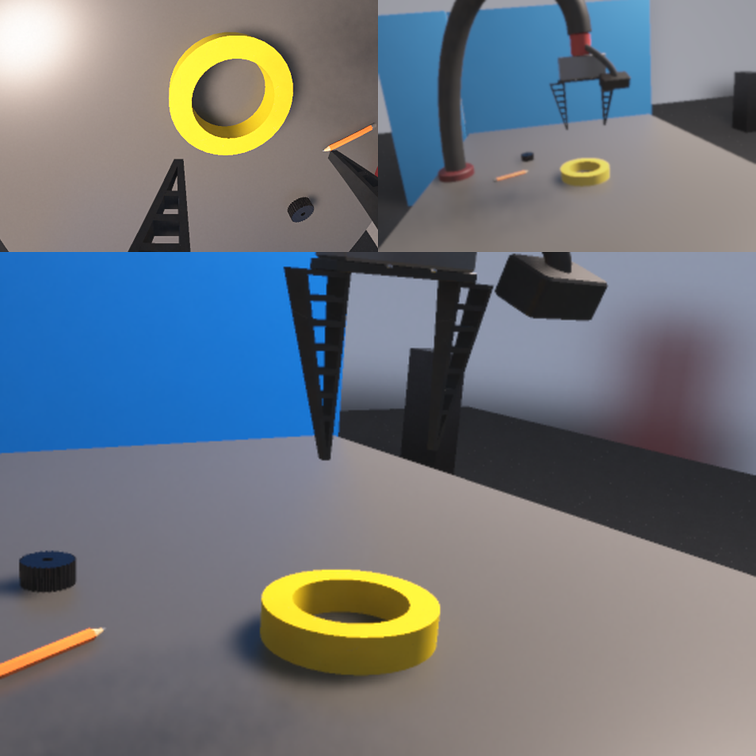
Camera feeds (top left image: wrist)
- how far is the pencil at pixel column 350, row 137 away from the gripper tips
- Approximately 22.4 cm.
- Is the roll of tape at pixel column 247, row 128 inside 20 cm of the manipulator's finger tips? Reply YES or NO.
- YES.
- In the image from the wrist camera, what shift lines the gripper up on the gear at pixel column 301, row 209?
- Right 13.0 cm, down 17.1 cm.
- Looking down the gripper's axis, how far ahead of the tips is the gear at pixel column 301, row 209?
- Approximately 10.5 cm.
